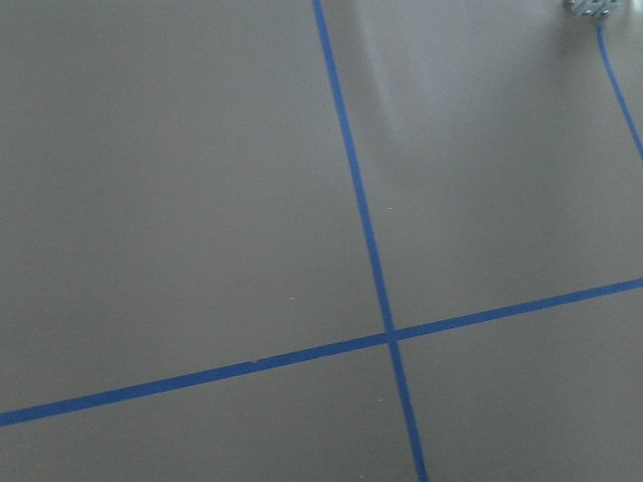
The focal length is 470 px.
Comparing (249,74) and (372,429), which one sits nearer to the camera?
(372,429)

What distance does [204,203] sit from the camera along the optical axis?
17.42 inches

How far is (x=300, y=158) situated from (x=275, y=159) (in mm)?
26

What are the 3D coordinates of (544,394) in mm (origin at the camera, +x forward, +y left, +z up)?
(476, -227, -155)

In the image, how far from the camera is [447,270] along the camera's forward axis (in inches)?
19.14

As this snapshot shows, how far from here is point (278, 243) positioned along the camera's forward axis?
0.450 meters

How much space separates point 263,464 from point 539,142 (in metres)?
0.468

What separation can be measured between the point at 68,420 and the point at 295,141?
1.059ft

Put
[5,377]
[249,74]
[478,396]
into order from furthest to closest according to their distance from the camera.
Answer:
[249,74] → [478,396] → [5,377]

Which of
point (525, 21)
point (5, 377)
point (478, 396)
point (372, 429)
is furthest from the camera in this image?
point (525, 21)

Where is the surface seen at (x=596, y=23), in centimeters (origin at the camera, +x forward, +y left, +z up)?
(63.9, -37.9, 30.3)

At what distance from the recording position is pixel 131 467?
0.373m

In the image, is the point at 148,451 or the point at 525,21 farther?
the point at 525,21

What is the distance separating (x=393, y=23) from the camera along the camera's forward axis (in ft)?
1.816

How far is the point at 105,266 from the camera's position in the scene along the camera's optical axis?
0.407 meters

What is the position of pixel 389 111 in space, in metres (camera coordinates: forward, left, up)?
(0.519, -0.075, 0.146)

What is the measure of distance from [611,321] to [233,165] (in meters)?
0.446

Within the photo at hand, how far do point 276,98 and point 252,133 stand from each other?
0.161 feet

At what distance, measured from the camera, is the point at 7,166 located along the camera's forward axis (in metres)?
0.409

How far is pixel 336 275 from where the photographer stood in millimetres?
455

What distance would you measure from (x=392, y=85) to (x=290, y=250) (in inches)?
9.05

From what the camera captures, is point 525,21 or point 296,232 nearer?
point 296,232

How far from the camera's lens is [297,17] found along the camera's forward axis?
1.716ft
